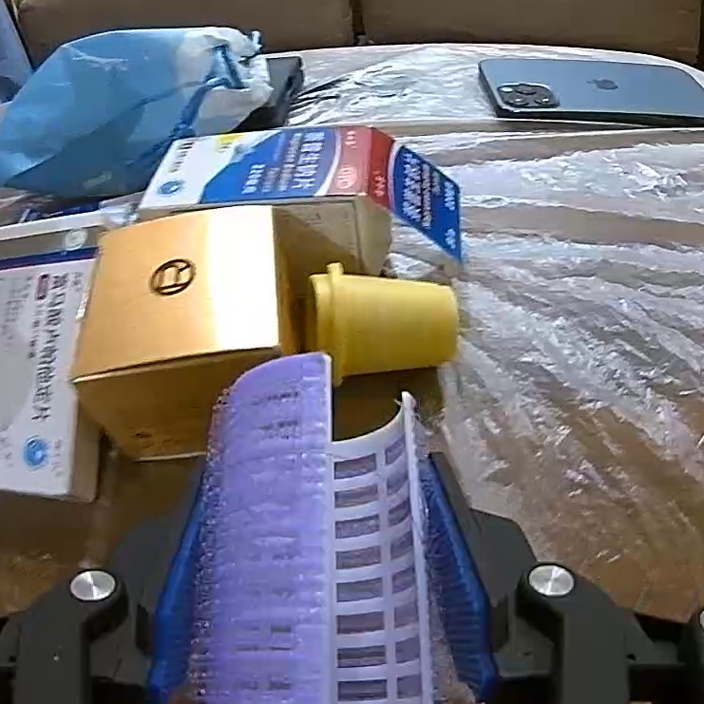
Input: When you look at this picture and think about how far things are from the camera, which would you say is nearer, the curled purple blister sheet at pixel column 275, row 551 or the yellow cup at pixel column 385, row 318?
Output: The curled purple blister sheet is closer.
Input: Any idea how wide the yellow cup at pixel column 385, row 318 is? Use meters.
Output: Approximately 0.027 meters.
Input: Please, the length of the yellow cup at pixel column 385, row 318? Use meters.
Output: Approximately 0.044 meters.
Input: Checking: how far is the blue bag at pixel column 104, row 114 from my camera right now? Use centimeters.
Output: Its depth is about 22.2 centimeters.
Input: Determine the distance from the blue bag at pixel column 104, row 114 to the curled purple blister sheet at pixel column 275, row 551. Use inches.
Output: Around 7.8 inches, point to point.
